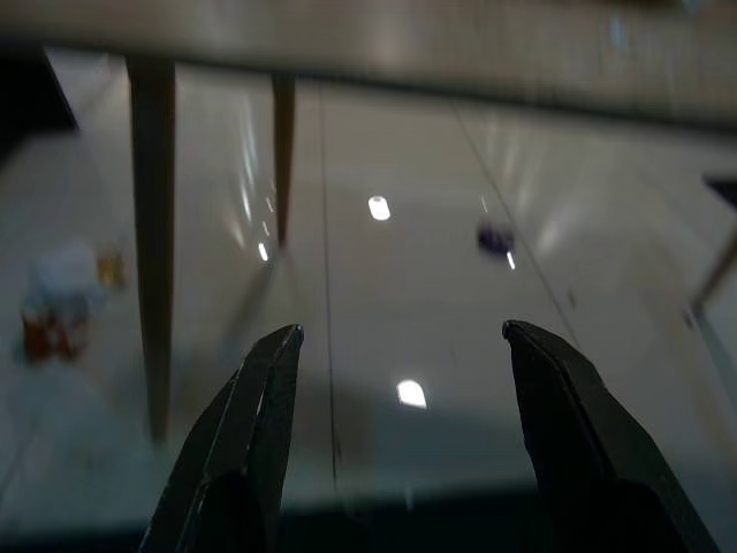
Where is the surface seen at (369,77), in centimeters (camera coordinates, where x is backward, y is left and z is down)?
(-32.2, 0.1, -13.4)

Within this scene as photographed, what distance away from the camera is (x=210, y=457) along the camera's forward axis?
69 mm

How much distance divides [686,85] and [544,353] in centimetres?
34.0

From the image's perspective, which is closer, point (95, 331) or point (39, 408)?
point (39, 408)

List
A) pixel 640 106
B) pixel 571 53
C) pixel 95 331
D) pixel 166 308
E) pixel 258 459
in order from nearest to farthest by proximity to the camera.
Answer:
pixel 258 459 < pixel 640 106 < pixel 571 53 < pixel 166 308 < pixel 95 331

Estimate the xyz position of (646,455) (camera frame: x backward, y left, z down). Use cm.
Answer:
(-6.9, -4.1, 2.7)

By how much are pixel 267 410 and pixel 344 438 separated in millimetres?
825

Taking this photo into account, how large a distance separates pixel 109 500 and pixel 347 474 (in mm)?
393

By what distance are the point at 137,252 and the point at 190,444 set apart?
0.607m

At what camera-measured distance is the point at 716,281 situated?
974 millimetres

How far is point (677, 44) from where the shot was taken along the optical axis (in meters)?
0.408

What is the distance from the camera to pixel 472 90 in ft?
1.033

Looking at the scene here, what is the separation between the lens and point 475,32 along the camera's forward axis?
16.52 inches

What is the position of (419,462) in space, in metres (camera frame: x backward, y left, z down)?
(-0.828, -0.088, 0.336)

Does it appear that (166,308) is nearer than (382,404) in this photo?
Yes

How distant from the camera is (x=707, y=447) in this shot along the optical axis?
854 mm

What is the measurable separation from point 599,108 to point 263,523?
0.319 meters

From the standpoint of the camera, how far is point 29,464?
804mm

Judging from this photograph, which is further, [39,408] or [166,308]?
[39,408]

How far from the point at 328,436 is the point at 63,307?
2.106 feet

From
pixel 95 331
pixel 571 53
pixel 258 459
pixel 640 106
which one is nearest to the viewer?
pixel 258 459

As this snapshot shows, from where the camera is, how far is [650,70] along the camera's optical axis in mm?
354

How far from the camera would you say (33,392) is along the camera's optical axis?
89.8cm
